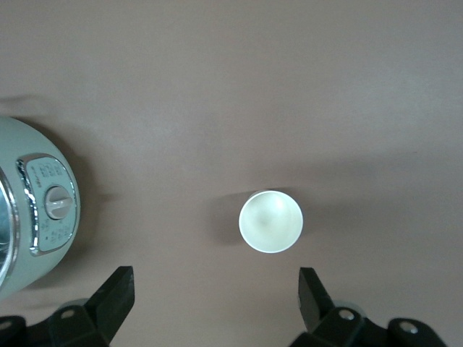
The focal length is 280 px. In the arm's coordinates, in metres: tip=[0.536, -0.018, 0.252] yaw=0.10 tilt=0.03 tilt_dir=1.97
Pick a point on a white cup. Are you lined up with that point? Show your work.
White cup: at (270, 216)
Where the gripper would land: (228, 207)
Error right in the picture ≈ 0.062 m
Error up in the picture ≈ -0.014 m
Picture right, in the arm's axes = (cos(yaw), sin(yaw)) = (cos(0.10), sin(0.10)) = (0.995, 0.100)
Picture up, in the arm's axes = (-sin(yaw), cos(yaw)) = (-0.100, 0.995)
Move = error right × picture right + error up × picture up = 0.062 × (0.995, 0.100) + (-0.014) × (-0.100, 0.995) = (0.063, -0.008) m
Target = tip + move = (0.536, -0.018) + (0.063, -0.008) = (0.599, -0.026) m
Distance to move = √(0.063² + (-0.008)²) = 0.064 m
Lined up (within 0.02 m)? 0.064 ≥ 0.02, so no
